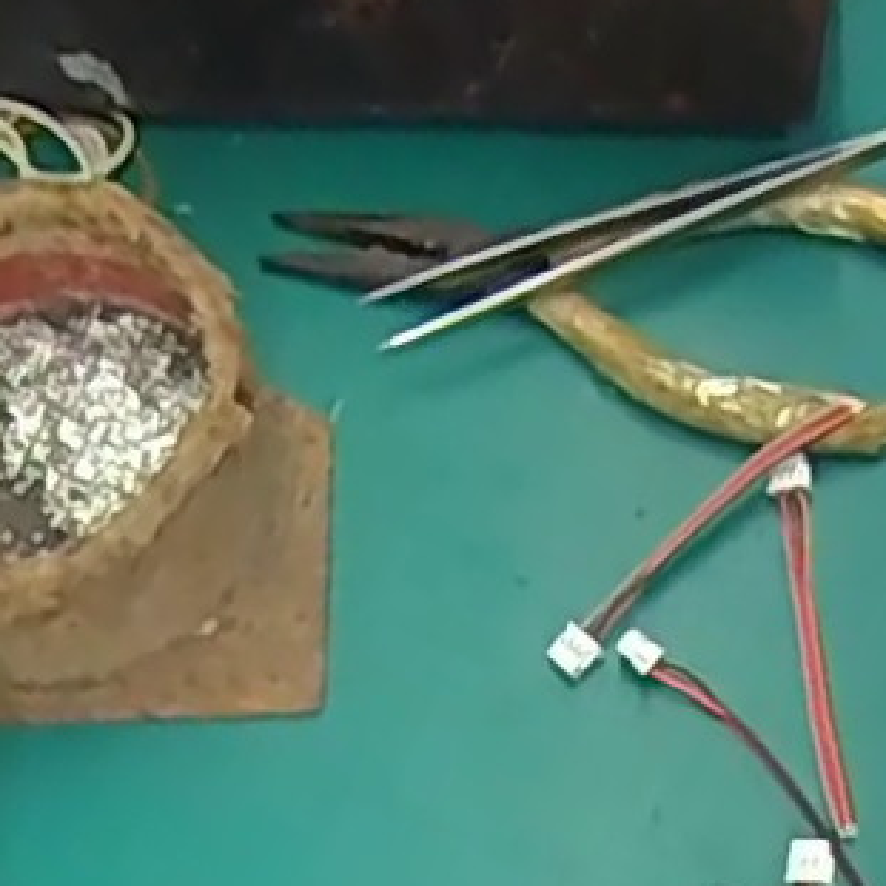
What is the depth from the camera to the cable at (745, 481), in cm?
31.2
